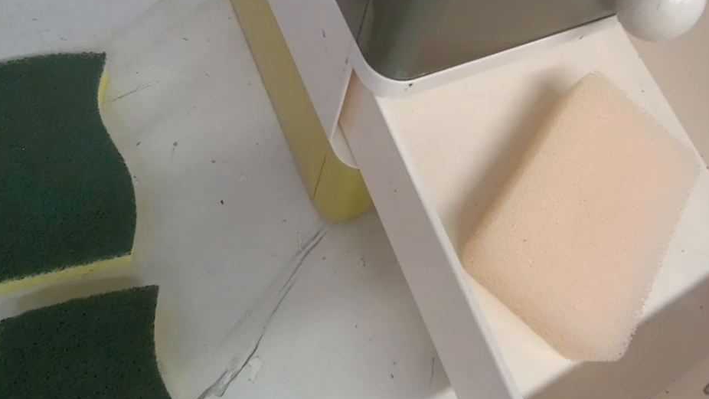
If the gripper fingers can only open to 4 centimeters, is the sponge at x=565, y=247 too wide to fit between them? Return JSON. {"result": true}
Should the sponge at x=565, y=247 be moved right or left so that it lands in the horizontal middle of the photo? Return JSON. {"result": "left"}
